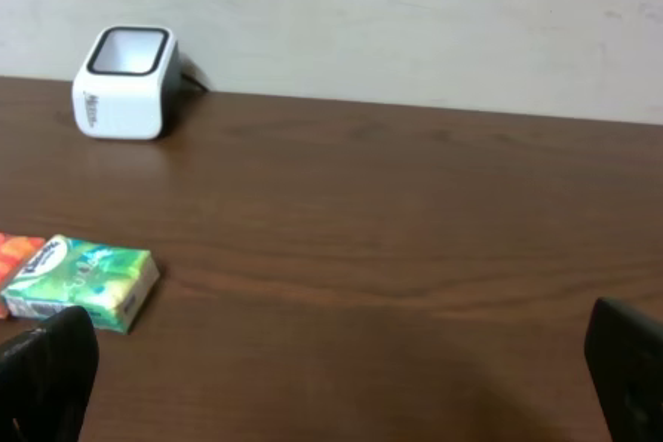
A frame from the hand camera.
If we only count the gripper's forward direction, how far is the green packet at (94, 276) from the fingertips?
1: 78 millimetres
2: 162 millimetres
2

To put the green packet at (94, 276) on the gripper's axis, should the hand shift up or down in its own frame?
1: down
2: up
1

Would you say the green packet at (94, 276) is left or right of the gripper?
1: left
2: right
1

